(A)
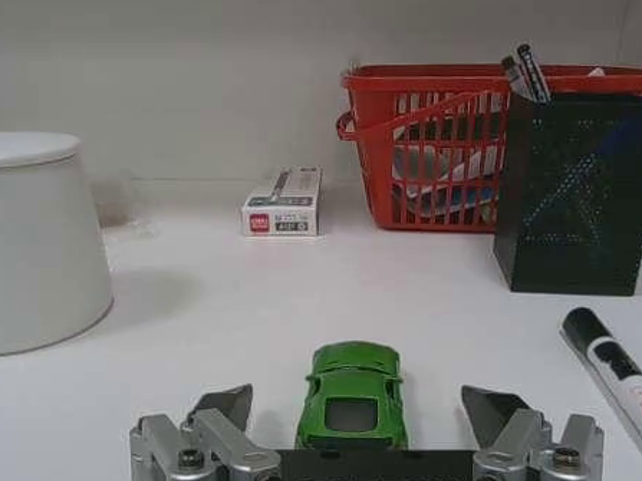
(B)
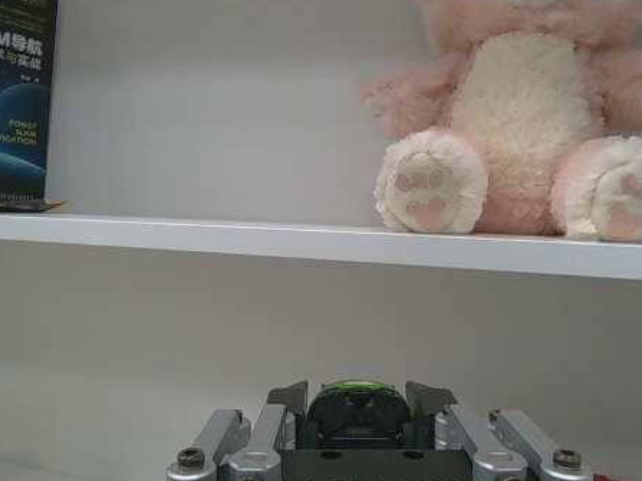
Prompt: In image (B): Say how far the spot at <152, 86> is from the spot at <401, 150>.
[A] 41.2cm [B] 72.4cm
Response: [A] 41.2cm

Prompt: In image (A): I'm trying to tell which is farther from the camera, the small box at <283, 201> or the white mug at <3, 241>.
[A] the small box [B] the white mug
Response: [A] the small box

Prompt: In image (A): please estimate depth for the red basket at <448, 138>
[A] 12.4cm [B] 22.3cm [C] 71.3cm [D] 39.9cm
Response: [D] 39.9cm

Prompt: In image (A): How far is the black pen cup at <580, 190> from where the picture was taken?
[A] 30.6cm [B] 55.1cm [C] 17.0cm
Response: [A] 30.6cm

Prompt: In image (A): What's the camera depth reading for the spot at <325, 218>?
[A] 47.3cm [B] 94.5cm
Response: [A] 47.3cm

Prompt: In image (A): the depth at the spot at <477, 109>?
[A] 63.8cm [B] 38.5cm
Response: [B] 38.5cm

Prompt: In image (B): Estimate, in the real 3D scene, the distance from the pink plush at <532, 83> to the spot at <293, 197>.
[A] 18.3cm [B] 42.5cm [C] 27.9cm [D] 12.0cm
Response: [C] 27.9cm

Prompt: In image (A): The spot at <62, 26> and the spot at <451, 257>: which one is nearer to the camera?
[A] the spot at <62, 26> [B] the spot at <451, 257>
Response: [B] the spot at <451, 257>

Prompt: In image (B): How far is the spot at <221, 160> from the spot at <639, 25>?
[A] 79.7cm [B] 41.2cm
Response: [B] 41.2cm

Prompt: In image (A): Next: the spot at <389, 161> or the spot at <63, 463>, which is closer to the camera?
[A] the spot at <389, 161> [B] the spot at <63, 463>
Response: [B] the spot at <63, 463>

